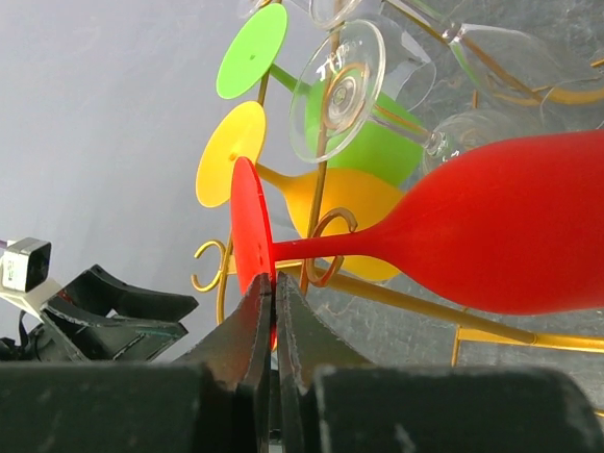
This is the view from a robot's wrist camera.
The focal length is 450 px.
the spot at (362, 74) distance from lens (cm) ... 20.6
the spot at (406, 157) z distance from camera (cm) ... 36.1
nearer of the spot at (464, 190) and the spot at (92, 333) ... spot at (464, 190)
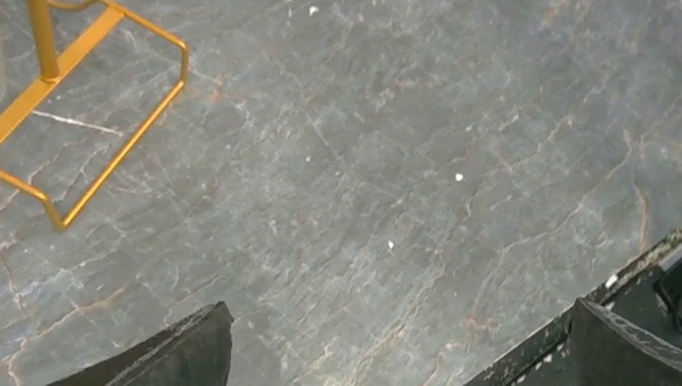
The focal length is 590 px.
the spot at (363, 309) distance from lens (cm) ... 44.6
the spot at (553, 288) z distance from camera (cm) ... 50.0
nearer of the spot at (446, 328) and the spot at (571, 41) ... spot at (446, 328)
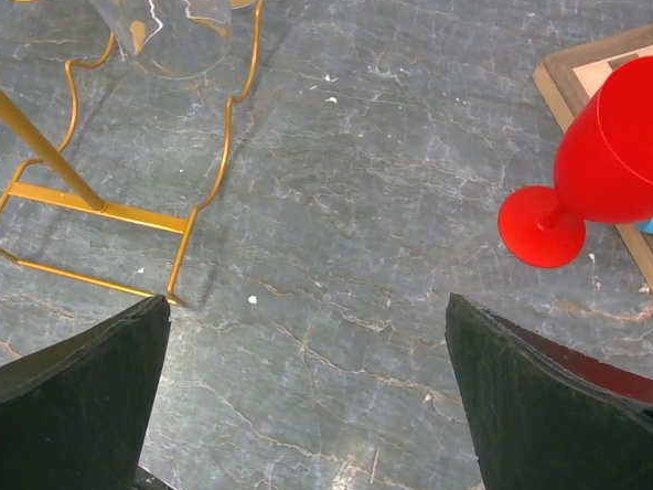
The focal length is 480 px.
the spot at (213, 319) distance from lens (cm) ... 38.4
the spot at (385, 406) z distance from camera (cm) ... 36.6
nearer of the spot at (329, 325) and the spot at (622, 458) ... spot at (622, 458)
